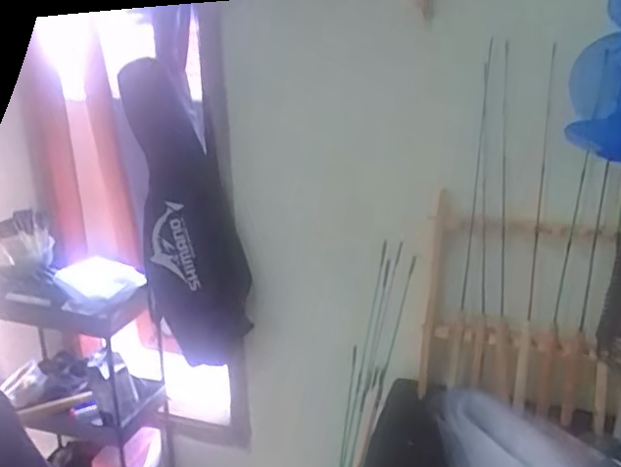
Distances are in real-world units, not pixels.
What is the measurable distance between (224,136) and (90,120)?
44.8cm

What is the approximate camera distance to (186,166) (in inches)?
50.47

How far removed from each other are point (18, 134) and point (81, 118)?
0.198 m

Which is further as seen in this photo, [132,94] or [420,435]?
[132,94]

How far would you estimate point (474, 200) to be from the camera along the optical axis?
1070 mm

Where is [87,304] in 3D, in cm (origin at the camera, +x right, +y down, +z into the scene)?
(-43.0, 13.7, 125.2)

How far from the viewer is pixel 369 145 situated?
121.6 cm

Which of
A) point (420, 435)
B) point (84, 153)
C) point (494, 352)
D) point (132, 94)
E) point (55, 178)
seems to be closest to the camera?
point (420, 435)

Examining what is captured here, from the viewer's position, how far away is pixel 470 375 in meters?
1.190

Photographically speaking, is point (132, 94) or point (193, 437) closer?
point (132, 94)

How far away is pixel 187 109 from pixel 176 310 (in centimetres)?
38.3

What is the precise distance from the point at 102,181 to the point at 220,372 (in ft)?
1.753

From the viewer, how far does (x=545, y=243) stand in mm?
1099

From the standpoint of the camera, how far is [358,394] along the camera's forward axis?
1.949 feet

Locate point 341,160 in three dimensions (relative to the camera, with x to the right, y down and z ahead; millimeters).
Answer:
(65, -154, 1366)

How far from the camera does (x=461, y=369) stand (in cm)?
118.4

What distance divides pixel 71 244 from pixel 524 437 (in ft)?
3.458

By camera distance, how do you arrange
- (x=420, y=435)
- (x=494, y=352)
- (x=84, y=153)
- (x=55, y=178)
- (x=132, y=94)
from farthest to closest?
1. (x=84, y=153)
2. (x=55, y=178)
3. (x=132, y=94)
4. (x=494, y=352)
5. (x=420, y=435)

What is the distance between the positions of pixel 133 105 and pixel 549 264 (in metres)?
0.839

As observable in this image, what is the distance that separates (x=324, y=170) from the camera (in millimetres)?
1471

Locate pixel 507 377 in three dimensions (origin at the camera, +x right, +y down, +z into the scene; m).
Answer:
(0.351, 0.255, 1.153)

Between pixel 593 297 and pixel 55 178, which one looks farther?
pixel 55 178

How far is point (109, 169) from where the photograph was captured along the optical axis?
5.024 feet
